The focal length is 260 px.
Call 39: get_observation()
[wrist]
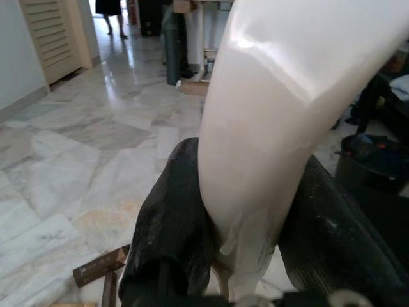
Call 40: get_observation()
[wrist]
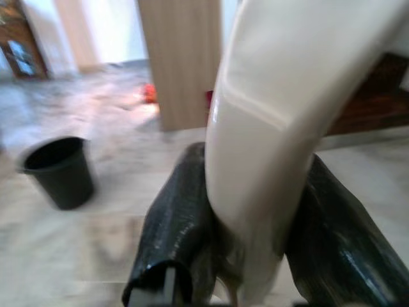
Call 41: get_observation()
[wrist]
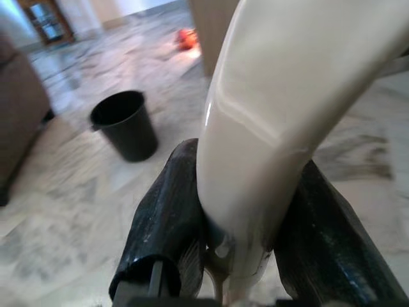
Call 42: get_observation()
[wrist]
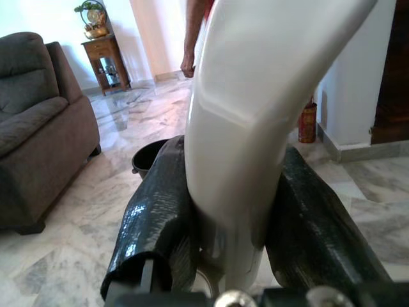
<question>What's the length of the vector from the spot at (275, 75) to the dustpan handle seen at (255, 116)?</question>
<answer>1.2 centimeters.</answer>
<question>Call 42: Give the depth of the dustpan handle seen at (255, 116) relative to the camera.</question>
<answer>7.3 centimeters.</answer>
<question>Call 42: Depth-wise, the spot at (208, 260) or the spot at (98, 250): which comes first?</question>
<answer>The spot at (208, 260).</answer>
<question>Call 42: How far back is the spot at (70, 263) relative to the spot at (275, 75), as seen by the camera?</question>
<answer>106.1 centimeters.</answer>
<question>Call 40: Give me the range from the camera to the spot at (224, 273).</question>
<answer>6.8 centimeters.</answer>
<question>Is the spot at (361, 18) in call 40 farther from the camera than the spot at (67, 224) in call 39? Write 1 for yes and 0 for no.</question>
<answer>0</answer>
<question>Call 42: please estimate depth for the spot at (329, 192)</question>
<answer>6.2 centimeters.</answer>
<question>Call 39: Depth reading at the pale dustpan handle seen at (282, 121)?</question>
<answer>6.5 centimeters.</answer>
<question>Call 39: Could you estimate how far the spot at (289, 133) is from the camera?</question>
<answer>6.5 centimeters.</answer>
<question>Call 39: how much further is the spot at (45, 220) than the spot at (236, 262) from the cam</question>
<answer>97.9 centimeters.</answer>
